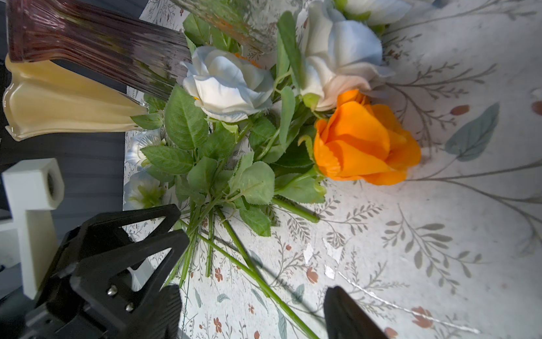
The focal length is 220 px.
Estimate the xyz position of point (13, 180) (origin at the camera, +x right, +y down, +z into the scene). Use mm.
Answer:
(-162, 6, 125)

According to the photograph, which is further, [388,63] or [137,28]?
[137,28]

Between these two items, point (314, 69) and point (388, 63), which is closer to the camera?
point (314, 69)

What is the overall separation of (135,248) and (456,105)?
242 mm

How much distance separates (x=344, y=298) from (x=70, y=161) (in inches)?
32.05

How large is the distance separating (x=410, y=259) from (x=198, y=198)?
0.723ft

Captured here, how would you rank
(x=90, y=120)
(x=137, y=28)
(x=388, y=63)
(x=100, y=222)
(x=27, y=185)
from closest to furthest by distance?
(x=27, y=185) → (x=388, y=63) → (x=100, y=222) → (x=137, y=28) → (x=90, y=120)

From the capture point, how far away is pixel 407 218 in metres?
0.16

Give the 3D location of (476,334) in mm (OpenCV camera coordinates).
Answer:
(117, 88, 135)

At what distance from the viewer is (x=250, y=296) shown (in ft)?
0.85

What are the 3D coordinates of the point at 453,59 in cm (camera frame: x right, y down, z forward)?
(11.4, -6.4, 14.9)

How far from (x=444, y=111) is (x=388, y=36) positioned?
68mm

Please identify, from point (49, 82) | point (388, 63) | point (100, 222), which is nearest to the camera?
point (388, 63)

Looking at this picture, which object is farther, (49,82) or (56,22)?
(49,82)

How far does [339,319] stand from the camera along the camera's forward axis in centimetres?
7.5

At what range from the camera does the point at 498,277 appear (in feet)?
0.43

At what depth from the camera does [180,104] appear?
199 millimetres

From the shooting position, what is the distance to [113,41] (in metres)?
0.25

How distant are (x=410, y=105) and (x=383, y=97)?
1.9 centimetres

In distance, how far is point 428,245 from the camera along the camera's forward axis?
0.15 m

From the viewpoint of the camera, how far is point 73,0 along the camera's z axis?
8.64 inches

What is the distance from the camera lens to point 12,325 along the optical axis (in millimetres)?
141

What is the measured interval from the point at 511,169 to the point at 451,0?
4.08 inches
